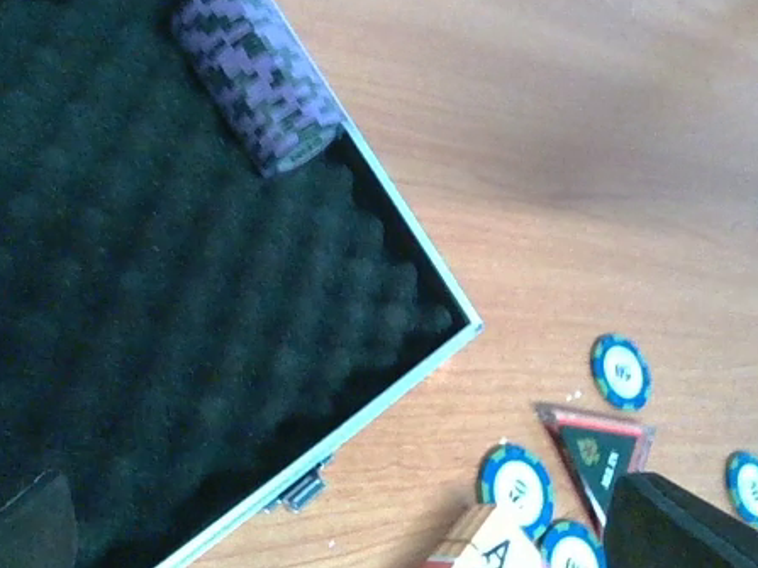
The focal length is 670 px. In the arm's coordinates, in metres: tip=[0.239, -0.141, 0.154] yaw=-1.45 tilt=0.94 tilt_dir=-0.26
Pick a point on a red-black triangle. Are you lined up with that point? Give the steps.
Red-black triangle: pixel (601, 446)
Spot straight below the gripper: (149, 541)
Offset right in the picture ≈ 0.209 m
Offset up in the picture ≈ 0.045 m
Picture right, in the arm's axes = (cos(yaw), sin(yaw)) = (cos(-1.45), sin(-1.45)) = (0.121, -0.993)
Picture up, in the arm's axes = (-sin(yaw), cos(yaw)) = (0.993, 0.121)
Move = offset right × picture right + offset up × picture up = 0.209 × (0.121, -0.993) + 0.045 × (0.993, 0.121) = (0.070, -0.202) m
Goal = tip + move = (0.239, -0.141) + (0.070, -0.202) = (0.309, -0.343) m
Length of the move = √(0.070² + (-0.202)²) = 0.214 m
Lined up (within 0.02 m)? 0.214 ≥ 0.02, so no
